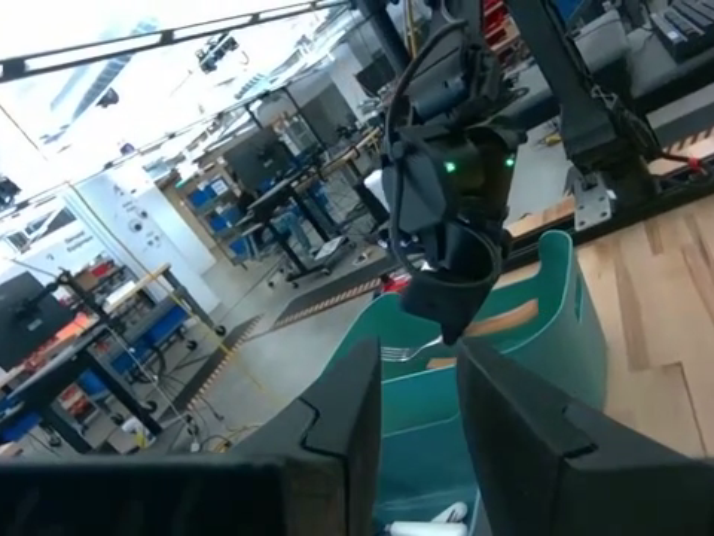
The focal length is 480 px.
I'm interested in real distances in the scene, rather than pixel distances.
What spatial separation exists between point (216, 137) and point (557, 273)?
5.72 metres

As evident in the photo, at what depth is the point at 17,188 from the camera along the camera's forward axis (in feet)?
15.43

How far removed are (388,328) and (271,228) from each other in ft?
14.28

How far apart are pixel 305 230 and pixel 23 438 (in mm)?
3106

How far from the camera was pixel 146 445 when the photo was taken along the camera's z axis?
131.37 inches

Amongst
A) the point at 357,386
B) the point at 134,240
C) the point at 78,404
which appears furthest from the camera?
the point at 134,240

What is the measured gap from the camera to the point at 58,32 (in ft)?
11.61

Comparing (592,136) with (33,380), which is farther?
(33,380)

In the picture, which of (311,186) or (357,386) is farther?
(311,186)

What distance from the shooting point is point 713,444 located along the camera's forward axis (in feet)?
1.07

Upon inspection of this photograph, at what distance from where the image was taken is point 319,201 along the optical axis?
5081 mm

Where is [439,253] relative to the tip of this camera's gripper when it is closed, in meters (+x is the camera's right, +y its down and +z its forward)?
(0.054, -0.032, 0.291)

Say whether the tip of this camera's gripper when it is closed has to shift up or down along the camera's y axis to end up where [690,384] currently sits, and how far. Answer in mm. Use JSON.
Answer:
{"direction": "down", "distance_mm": 75}

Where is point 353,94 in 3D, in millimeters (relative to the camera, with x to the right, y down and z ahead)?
(-38, -2007, 5597)

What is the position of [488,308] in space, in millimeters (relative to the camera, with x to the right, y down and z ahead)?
(155, 48, 562)

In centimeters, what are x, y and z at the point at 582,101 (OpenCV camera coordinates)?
(27.2, -20.0, 56.9)

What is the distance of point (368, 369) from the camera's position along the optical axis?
0.09 m

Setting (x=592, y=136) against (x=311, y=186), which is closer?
(x=592, y=136)

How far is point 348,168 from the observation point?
518.1 cm

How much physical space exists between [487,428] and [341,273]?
171.73 inches

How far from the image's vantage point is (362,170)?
5325 millimetres

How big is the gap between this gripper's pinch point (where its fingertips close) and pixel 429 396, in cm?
32.0

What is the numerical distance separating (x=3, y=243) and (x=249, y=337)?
2.53 metres

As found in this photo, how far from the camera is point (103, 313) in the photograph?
121.52 inches

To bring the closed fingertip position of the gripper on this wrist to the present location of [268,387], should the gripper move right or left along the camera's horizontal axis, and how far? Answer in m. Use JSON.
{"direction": "left", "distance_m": 0.615}

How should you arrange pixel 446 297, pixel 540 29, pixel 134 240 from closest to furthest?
pixel 446 297 → pixel 540 29 → pixel 134 240

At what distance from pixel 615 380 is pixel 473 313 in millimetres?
159
